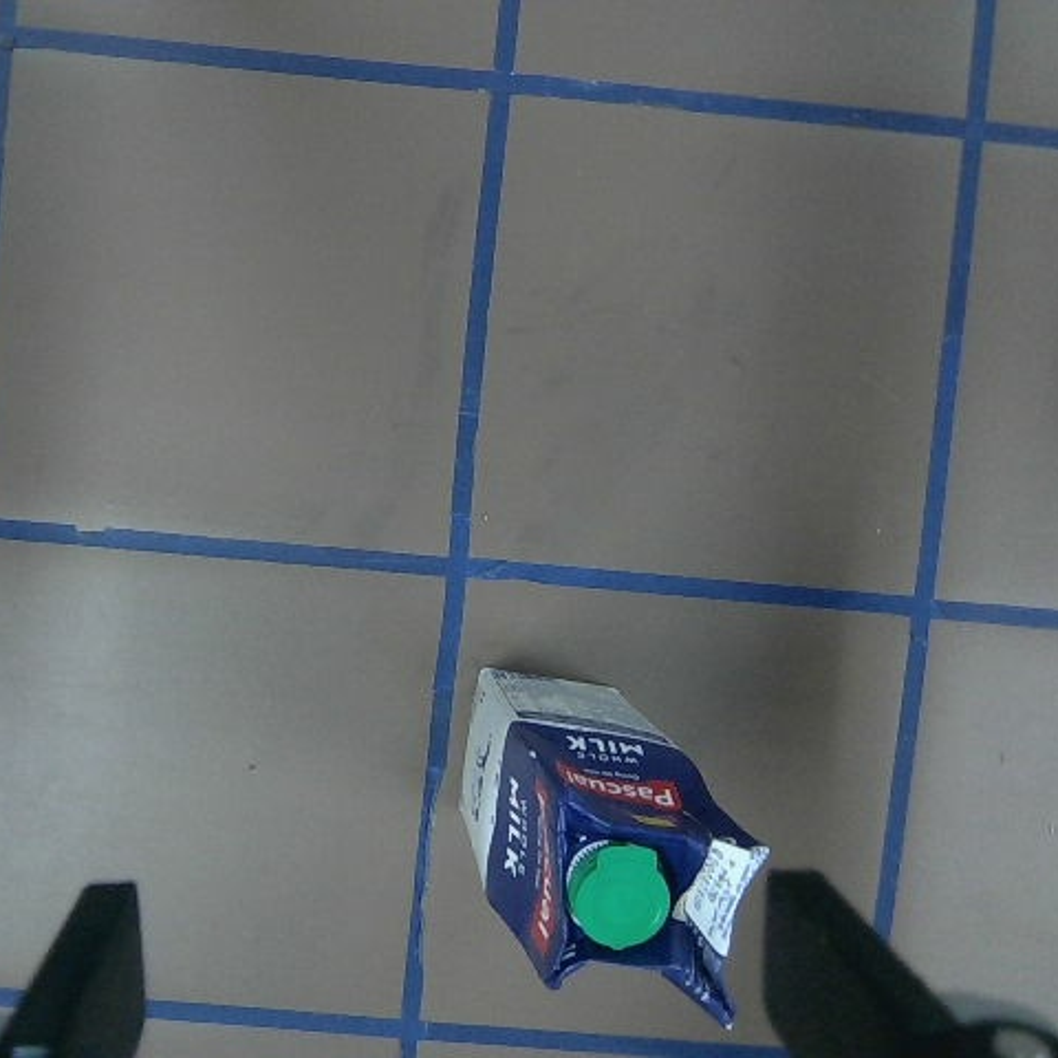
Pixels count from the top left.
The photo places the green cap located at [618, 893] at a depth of 0.325m.
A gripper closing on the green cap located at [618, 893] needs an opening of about 0.032m.
